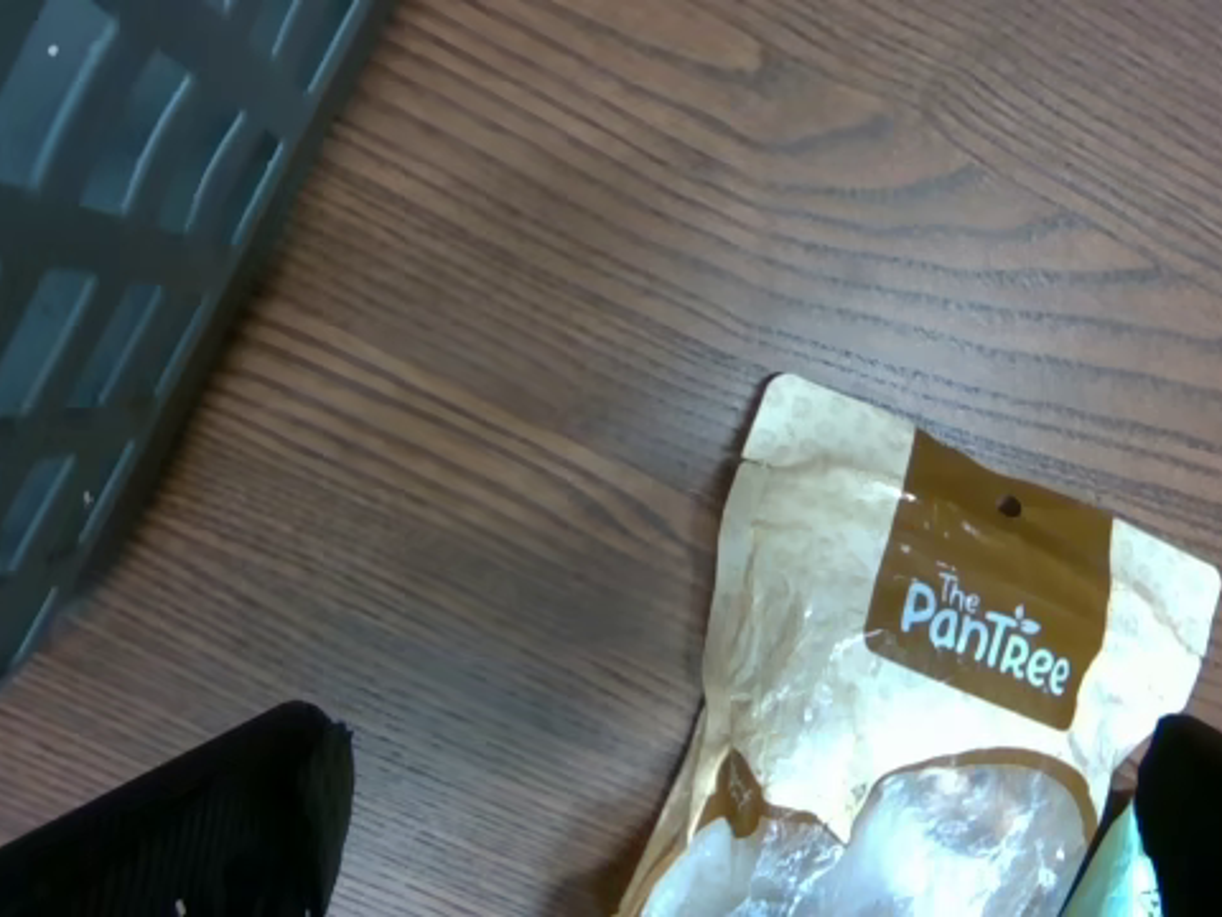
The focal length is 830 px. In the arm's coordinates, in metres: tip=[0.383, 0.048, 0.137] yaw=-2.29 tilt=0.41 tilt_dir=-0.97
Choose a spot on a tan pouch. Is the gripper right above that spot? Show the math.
Tan pouch: pixel (961, 627)
Spot straight below the gripper: (675, 549)
Error right in the picture ≈ 0.073 m
Error up in the picture ≈ -0.016 m
Picture right, in the arm's axes = (cos(yaw), sin(yaw)) = (cos(-2.29), sin(-2.29)) = (-0.659, -0.752)
Picture up, in the arm's axes = (-sin(yaw), cos(yaw)) = (0.752, -0.659)
Move = error right × picture right + error up × picture up = 0.073 × (-0.659, -0.752) + (-0.016) × (0.752, -0.659) = (-0.060, -0.044) m
Target = tip + move = (0.383, 0.048) + (-0.060, -0.044) = (0.323, 0.004) m
Length of the move = √((-0.060)² + (-0.044)²) = 0.074 m
Lined up (within 0.02 m)? 0.074 ≥ 0.02, so no
